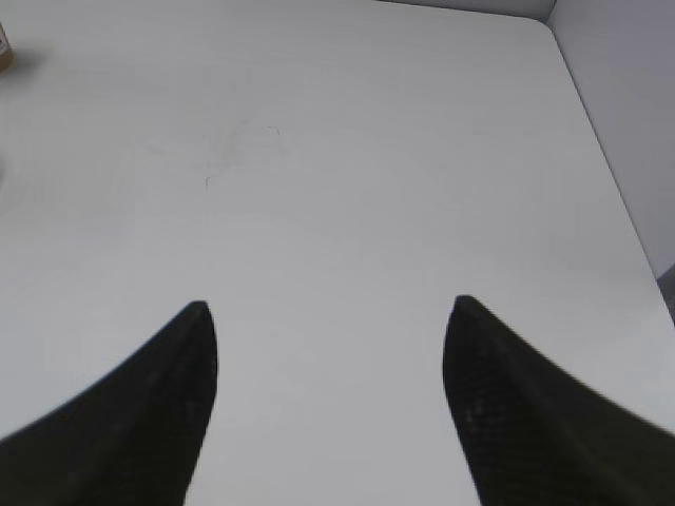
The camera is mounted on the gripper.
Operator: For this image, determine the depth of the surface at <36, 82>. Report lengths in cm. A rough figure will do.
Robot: 48 cm.
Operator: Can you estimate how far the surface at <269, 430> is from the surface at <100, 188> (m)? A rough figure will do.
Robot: My estimate is 0.23 m.
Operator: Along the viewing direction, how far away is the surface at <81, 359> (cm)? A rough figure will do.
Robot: Roughly 33 cm.
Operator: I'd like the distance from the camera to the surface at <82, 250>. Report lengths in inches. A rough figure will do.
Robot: 15 in, roughly.
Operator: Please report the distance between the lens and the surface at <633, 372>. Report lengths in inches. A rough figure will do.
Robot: 14 in or so.
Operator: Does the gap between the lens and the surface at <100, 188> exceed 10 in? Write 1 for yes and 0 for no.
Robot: 1
